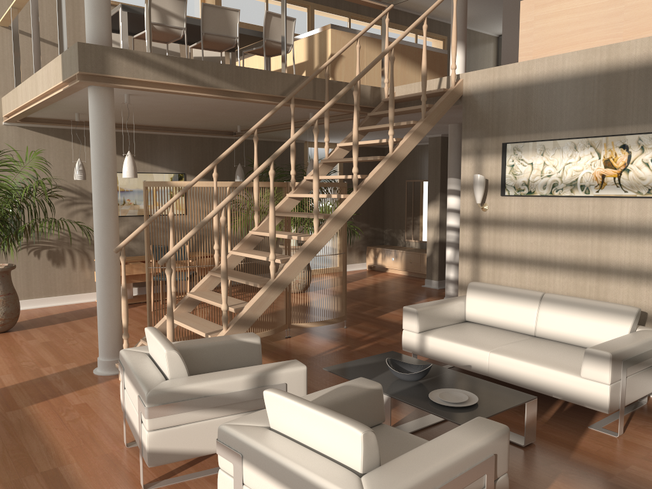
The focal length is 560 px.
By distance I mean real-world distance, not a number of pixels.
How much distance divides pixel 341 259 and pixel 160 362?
10.9 feet

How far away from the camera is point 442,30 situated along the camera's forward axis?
11.9 metres

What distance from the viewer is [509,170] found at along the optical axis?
517 cm

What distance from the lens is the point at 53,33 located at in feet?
24.2

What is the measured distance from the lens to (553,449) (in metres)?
3.42

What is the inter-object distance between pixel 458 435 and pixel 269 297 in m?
2.29

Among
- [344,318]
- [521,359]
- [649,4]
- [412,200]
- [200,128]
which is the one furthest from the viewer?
[412,200]

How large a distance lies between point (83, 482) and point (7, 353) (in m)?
2.95

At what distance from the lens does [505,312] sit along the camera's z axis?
474 cm

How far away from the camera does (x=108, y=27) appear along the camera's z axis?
15.1 ft

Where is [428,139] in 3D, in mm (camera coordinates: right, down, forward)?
(1617, -1647, 8877)

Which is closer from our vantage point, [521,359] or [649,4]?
[521,359]

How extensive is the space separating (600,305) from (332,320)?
9.25 feet

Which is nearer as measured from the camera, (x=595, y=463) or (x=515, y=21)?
(x=595, y=463)

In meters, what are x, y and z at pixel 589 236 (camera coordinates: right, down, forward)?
(2.17, -0.07, 4.64)

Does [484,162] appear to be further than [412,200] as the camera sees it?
No

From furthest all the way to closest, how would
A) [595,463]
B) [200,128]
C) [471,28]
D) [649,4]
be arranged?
1. [471,28]
2. [200,128]
3. [649,4]
4. [595,463]

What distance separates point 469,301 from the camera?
16.5ft

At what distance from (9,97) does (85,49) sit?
296 cm

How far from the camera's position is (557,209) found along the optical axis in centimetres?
485

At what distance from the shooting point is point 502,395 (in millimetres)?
3508

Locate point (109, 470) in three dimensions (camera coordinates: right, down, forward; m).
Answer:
(-1.21, 1.27, 3.17)

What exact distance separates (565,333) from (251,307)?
2.40 m
